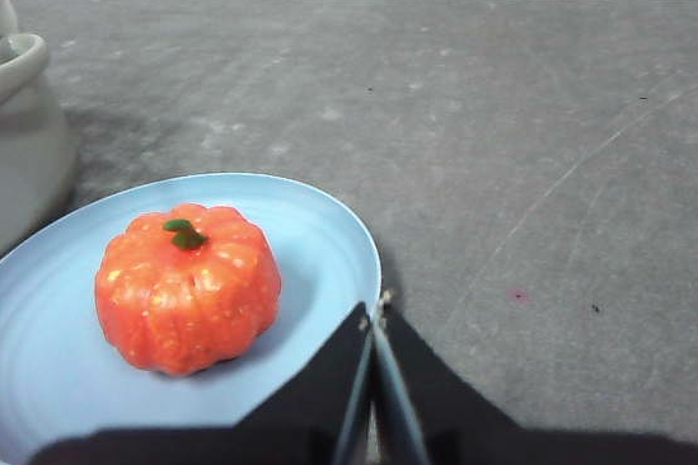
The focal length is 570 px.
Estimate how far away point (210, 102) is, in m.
0.504
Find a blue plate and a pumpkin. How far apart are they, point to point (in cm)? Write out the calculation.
Blue plate: at (42, 379), depth ≈ 26.4 cm
Pumpkin: at (190, 281), depth ≈ 23.7 cm
Offset across the image ≈ 9.0 cm
Depth offset = 26.4 - 23.7 = 2.7 cm
Straight-line distance = √(offset across the image² + depth offset²) = √(9.0² + 2.7²) = 9.4 cm
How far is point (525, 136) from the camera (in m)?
0.426
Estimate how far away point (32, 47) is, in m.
0.282
